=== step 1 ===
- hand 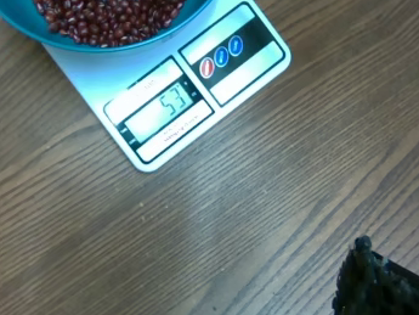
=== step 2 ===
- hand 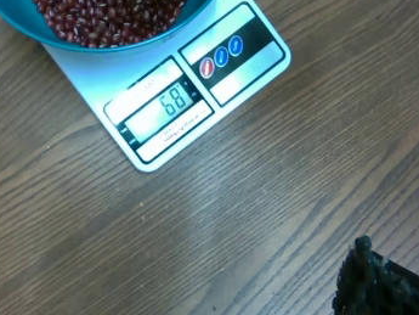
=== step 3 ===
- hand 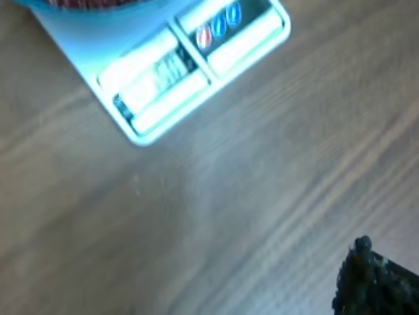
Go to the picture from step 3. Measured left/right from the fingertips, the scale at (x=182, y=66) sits 0.018 m right.
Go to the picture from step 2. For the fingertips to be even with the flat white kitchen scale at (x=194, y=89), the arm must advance 0.215 m.
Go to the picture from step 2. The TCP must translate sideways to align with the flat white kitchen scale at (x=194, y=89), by 0.027 m right.
